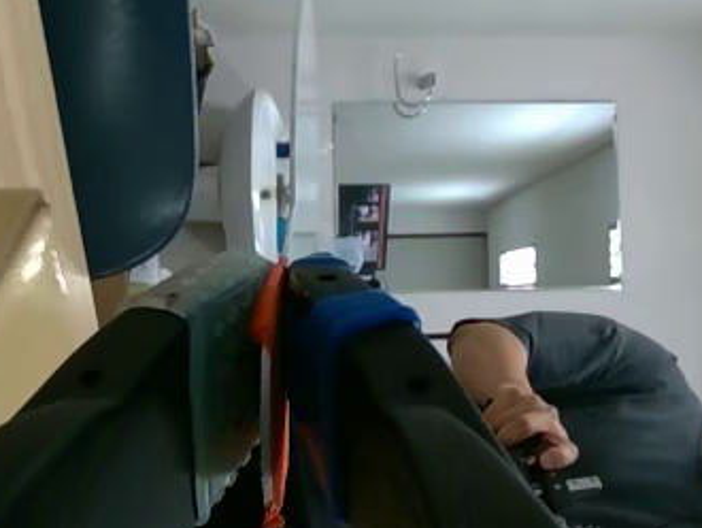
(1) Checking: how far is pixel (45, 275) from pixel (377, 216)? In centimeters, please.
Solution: Roughly 273.9 cm in a straight line.
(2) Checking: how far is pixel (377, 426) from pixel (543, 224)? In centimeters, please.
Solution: Roughly 310.8 cm in a straight line.
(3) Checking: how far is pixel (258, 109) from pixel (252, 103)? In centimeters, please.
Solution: Roughly 2.6 cm in a straight line.
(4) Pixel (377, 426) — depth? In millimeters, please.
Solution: Roughly 87 mm.
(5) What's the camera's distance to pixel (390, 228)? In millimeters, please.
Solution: Somewhere near 3019 mm.
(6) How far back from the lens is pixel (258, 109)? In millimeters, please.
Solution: The depth is 2377 mm.
